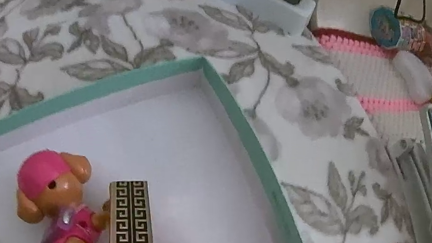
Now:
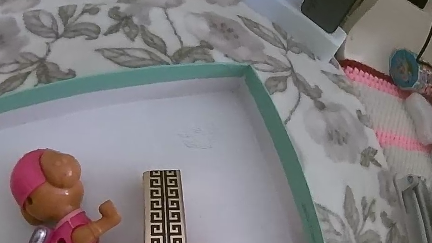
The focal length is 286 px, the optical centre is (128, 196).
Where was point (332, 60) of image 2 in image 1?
[304, 31]
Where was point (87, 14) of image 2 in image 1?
[50, 35]
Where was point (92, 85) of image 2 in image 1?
[53, 107]
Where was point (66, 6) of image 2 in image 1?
[30, 31]
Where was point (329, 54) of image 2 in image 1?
[299, 26]
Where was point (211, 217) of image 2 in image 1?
[181, 216]
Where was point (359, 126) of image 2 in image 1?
[340, 96]
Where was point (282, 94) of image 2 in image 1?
[249, 78]
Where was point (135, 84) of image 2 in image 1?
[94, 98]
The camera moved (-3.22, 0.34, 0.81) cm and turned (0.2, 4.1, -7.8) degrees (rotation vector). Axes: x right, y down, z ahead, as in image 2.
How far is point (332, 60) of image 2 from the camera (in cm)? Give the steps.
Match in image 1: (304, 31)
Lens distortion: too large to triangulate
Estimated depth ≈ 22.1 cm
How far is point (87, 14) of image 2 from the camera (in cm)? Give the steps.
Match in image 1: (50, 35)
Lens distortion: too large to triangulate
Estimated depth ≈ 22.6 cm
